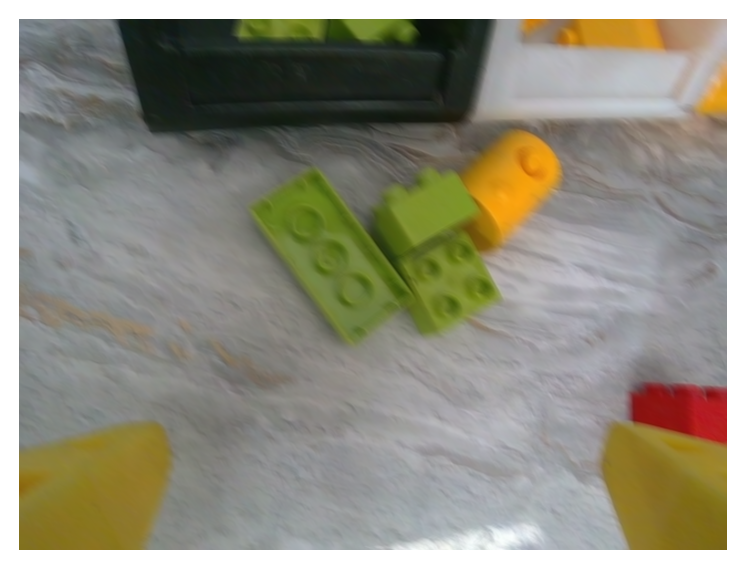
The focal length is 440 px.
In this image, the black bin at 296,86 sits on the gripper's left.
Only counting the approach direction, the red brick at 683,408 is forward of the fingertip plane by 7.1 cm.
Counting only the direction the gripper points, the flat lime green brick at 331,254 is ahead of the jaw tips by 8.9 cm.
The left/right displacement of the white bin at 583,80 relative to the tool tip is 8.4 cm to the right.
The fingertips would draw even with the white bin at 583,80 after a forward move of 13.3 cm.
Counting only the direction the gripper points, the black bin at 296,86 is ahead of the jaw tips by 9.6 cm.
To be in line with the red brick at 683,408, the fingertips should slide 12.4 cm to the right.
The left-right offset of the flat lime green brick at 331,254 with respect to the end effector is 2.1 cm to the left.
